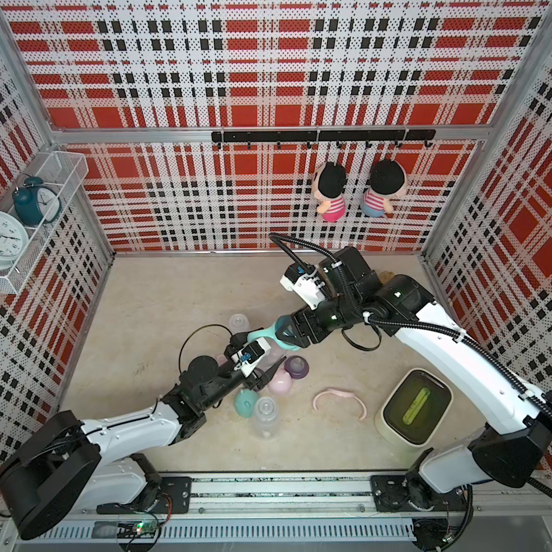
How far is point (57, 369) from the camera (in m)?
0.961
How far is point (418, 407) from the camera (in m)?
0.822
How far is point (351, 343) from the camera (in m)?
0.615
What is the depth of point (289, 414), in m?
0.875
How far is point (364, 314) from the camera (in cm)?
48.4
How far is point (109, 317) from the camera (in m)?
1.082
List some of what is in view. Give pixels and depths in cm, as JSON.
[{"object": "clear baby bottle", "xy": [266, 407], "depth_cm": 74.6}, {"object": "pink bottle handle", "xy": [340, 393], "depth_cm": 84.9}]
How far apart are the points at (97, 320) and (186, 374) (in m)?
0.596
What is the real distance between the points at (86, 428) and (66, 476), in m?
0.065
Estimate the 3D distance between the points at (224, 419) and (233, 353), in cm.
25.1
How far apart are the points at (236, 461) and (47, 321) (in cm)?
62.7
